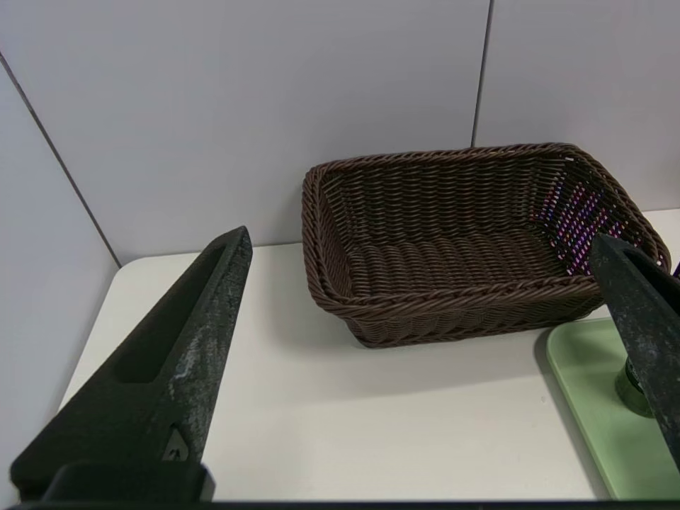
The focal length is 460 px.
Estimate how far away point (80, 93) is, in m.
0.391
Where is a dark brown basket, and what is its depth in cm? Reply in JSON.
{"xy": [449, 232], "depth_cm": 52.0}
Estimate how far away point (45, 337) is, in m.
0.387
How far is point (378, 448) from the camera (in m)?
0.356
